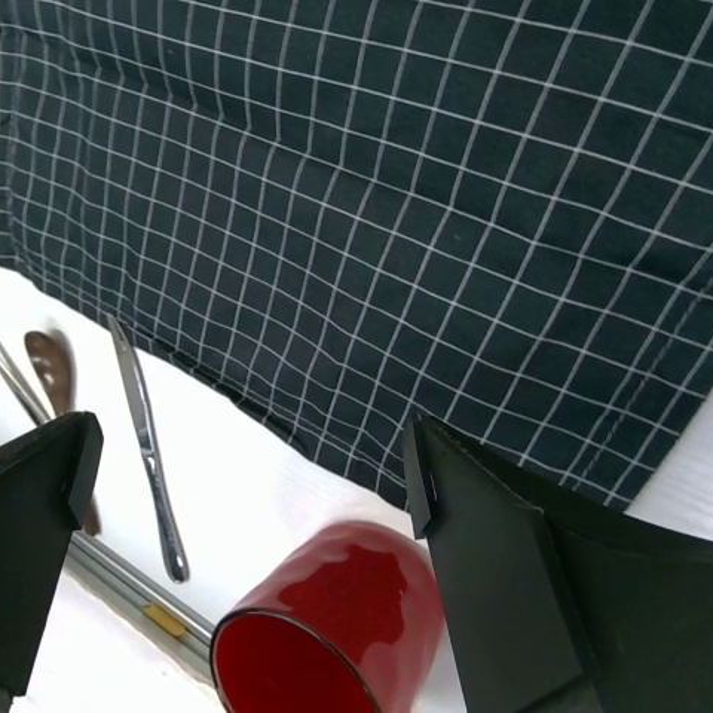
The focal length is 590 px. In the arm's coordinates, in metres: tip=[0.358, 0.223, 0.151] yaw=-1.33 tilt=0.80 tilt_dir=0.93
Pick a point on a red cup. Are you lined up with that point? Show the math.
Red cup: pixel (339, 632)
Going straight down, the gripper lands at: (418, 331)
Gap right in the picture ≈ -0.001 m
Gap up in the picture ≈ -0.110 m
Picture right, in the arm's axes = (cos(yaw), sin(yaw)) = (cos(-1.33), sin(-1.33)) = (0.238, -0.971)
Picture up, in the arm's axes = (-sin(yaw), cos(yaw)) = (0.971, 0.238)
Move = gap right × picture right + gap up × picture up = -0.001 × (0.238, -0.971) + (-0.110) × (0.971, 0.238) = (-0.107, -0.025) m
New position = tip + move = (0.358, 0.223) + (-0.107, -0.025) = (0.251, 0.198) m
Distance to move = √((-0.107)² + (-0.025)²) = 0.110 m
Lined up (within 0.02 m)? 0.110 ≥ 0.02, so no
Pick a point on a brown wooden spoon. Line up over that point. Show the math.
Brown wooden spoon: pixel (48, 355)
Going straight down, the gripper lands at: (418, 331)
Gap right in the picture ≈ -0.255 m
Gap up in the picture ≈ -0.053 m
Picture right, in the arm's axes = (cos(yaw), sin(yaw)) = (cos(-1.33), sin(-1.33)) = (0.238, -0.971)
Picture up, in the arm's axes = (-sin(yaw), cos(yaw)) = (0.971, 0.238)
Move = gap right × picture right + gap up × picture up = -0.255 × (0.238, -0.971) + (-0.053) × (0.971, 0.238) = (-0.112, 0.235) m
New position = tip + move = (0.358, 0.223) + (-0.112, 0.235) = (0.246, 0.458) m
Distance to move = √((-0.112)² + 0.235²) = 0.260 m
Lined up before moving (within 0.02 m)? 0.260 ≥ 0.02, so no
